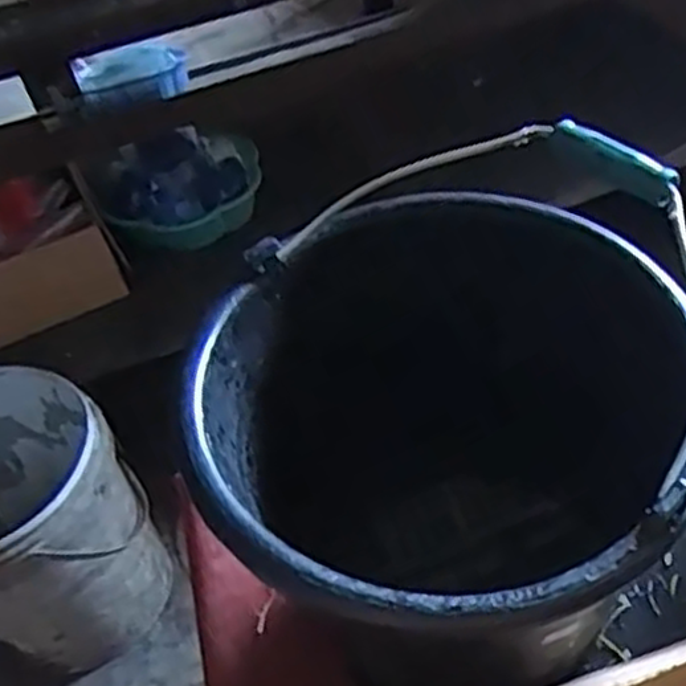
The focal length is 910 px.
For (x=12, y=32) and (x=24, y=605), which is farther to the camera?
(x=24, y=605)

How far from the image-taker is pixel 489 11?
1411 millimetres

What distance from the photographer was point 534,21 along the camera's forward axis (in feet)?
4.606

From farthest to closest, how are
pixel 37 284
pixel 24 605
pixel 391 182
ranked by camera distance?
pixel 37 284 → pixel 24 605 → pixel 391 182

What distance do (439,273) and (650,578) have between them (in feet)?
0.848

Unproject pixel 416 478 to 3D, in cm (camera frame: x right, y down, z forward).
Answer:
(6.4, 11.5, 75.5)

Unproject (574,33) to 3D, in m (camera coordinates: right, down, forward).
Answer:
(0.369, -0.484, 1.432)

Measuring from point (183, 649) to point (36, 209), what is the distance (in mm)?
690

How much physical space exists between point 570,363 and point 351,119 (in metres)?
0.926

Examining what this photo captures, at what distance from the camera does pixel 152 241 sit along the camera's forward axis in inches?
57.78

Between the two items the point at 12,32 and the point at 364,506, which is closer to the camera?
the point at 364,506

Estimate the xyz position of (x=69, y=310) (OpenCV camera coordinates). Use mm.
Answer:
(-398, -43, 1432)

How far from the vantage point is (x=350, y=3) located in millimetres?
2465

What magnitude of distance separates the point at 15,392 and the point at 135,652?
411 mm

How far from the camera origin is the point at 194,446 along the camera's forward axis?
45.1 centimetres

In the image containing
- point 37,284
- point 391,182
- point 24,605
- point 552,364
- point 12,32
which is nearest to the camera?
point 391,182

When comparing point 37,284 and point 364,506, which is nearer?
point 364,506

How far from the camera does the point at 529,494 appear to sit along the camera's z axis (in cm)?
76.5

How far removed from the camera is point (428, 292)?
64.5 centimetres

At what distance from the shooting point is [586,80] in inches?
59.39

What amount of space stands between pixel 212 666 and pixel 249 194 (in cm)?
94.3

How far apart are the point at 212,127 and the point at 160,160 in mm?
111

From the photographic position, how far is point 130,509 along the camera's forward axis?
4.303 ft
